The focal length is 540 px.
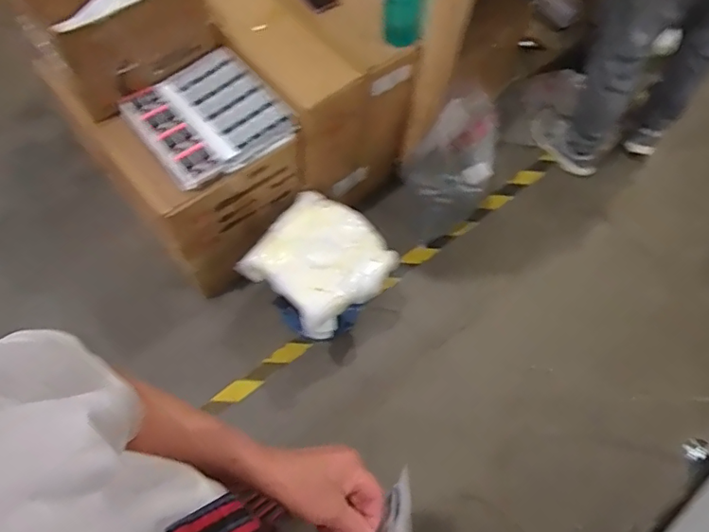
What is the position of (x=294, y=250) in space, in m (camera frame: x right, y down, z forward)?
(-0.137, -0.036, 1.242)

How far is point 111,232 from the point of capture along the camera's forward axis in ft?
5.579

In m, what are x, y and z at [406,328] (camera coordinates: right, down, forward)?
(0.145, 0.176, 1.513)

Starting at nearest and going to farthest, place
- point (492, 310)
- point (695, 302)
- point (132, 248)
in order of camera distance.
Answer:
point (492, 310) < point (132, 248) < point (695, 302)

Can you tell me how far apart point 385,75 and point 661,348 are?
5.455 ft

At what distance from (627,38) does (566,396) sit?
928 millimetres

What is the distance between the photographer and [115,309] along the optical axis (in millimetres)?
1571

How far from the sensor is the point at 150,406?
1.354 ft

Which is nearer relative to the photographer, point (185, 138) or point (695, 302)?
point (185, 138)

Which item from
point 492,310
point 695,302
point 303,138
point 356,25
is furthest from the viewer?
point 695,302

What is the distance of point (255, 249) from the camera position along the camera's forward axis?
1257 millimetres

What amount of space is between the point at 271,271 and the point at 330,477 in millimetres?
809

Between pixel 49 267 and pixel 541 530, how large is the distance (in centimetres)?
158.8

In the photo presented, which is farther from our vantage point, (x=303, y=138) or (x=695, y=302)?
(x=695, y=302)

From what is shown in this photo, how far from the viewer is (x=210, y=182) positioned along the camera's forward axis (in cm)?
113.8

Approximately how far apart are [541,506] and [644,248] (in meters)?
1.402

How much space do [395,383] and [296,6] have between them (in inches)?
40.65

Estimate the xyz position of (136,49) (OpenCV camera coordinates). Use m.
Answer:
(-0.454, -0.451, 1.132)

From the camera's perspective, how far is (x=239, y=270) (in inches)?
49.18

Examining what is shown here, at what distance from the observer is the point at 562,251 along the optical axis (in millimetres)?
1674

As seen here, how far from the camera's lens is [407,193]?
62.56 inches

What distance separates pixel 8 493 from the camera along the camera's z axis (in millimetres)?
193

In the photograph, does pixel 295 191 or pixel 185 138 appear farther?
pixel 295 191
